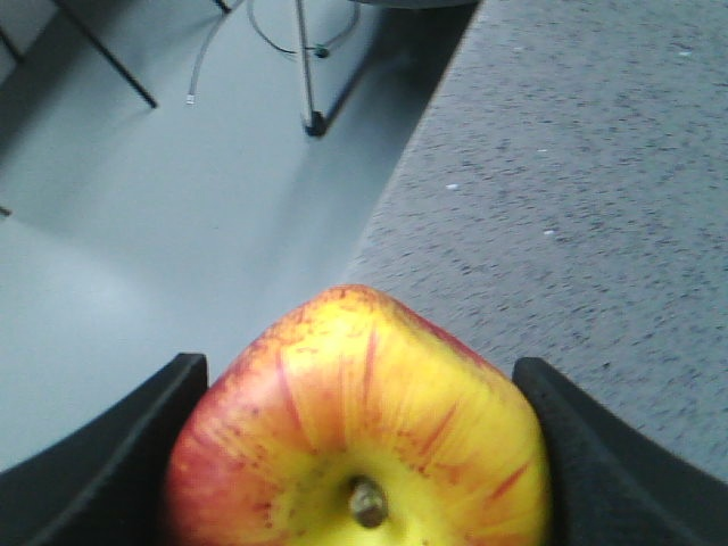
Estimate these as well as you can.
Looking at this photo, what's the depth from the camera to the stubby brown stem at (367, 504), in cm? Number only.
9.3

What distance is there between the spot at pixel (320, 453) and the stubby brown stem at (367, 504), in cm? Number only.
1.2

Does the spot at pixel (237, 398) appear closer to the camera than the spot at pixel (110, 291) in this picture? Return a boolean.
true

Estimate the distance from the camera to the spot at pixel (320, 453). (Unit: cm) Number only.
9.1

